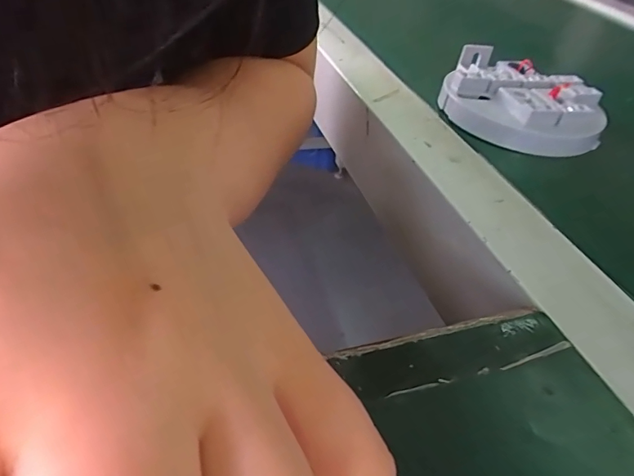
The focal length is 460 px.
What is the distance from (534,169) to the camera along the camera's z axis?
281 mm

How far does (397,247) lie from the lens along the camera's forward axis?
278 mm

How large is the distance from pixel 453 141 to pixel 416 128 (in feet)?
0.073

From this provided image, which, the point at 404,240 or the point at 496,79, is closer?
the point at 404,240

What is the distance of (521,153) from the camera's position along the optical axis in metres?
0.272

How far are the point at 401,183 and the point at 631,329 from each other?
132 mm

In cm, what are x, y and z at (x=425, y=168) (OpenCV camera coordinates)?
(5.5, -3.6, 23.4)

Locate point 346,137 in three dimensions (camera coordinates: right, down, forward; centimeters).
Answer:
(2.1, -7.0, 31.8)

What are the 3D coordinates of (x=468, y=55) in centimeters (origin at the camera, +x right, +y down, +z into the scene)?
(11.2, -13.5, 33.8)

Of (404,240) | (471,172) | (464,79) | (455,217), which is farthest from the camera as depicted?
(464,79)

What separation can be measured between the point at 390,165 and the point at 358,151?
0.040 metres

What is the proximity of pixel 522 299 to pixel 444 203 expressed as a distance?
0.062 meters

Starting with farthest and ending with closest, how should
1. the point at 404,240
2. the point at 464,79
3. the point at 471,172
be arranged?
the point at 464,79, the point at 404,240, the point at 471,172

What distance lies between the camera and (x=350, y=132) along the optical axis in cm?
31.1

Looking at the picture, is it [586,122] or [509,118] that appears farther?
[509,118]

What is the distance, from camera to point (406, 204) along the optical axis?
0.851 ft

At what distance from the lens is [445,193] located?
0.720ft

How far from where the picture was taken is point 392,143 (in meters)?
0.262

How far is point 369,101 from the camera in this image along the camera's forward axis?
286 millimetres

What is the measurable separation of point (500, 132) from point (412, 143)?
0.196 feet

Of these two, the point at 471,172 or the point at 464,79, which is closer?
the point at 471,172

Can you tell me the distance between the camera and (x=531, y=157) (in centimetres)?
27.4

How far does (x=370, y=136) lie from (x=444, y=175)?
6.9 cm
